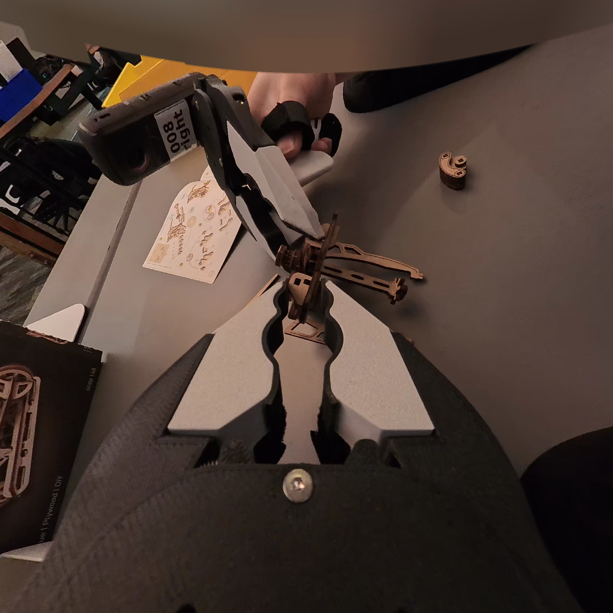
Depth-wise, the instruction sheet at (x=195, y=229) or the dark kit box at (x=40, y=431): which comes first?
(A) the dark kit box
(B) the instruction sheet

A

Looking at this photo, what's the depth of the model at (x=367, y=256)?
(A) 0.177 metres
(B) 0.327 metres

A

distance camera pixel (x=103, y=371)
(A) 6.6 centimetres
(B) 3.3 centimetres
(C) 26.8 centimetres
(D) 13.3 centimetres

C

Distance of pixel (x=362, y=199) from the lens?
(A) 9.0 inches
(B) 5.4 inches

A

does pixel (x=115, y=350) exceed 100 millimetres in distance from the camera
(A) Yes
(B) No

A

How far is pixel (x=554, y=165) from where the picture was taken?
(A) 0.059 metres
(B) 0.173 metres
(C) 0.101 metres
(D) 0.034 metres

B

